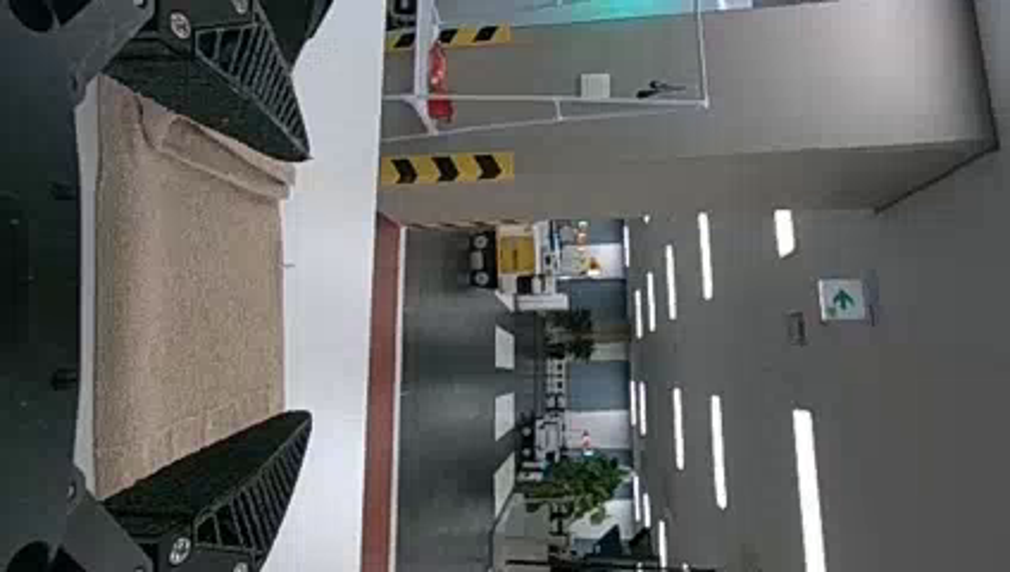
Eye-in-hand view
From the camera's viewpoint, the farther of the white sign at [844, 291] and the brown towel at [191, 189] is the white sign.
The straight-line distance between the brown towel at [191, 189] and the white sign at [844, 291] is 10.7 ft.
The width of the white sign at [844, 291] is 0.8 ft.
